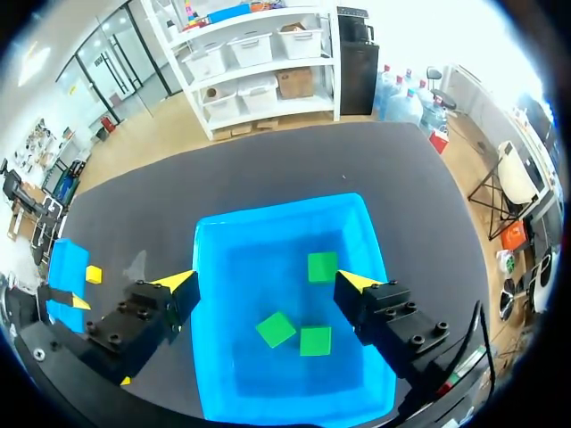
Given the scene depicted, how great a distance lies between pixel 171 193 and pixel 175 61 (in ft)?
4.140

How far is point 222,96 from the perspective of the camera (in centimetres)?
119.0

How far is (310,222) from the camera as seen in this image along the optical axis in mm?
195

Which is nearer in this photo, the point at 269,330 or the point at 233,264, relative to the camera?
the point at 269,330

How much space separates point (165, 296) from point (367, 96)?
1.697m

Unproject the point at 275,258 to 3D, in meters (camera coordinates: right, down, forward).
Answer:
(0.001, 0.059, 0.219)

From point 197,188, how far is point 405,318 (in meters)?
0.327

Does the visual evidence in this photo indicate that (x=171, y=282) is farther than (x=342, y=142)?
No

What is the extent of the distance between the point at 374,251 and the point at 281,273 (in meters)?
0.110

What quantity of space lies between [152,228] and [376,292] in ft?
1.128

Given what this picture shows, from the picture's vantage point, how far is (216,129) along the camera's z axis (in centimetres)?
151.9

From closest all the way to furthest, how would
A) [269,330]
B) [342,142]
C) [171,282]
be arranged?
[171,282] → [269,330] → [342,142]

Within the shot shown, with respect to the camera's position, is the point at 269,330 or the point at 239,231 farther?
the point at 239,231

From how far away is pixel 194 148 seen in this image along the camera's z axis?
158.6cm

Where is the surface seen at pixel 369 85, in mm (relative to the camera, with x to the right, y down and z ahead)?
(754, -977, 1116)

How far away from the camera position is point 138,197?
0.338 m

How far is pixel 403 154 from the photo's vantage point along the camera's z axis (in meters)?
0.264

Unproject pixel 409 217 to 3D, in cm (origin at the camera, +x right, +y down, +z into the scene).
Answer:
(18.9, 1.2, 21.4)

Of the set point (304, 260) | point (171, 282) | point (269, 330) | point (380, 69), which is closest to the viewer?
point (171, 282)

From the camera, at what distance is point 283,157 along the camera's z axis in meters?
0.306

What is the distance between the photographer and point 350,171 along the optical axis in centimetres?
26.8

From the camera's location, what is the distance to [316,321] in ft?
0.574

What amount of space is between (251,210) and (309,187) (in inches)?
4.64
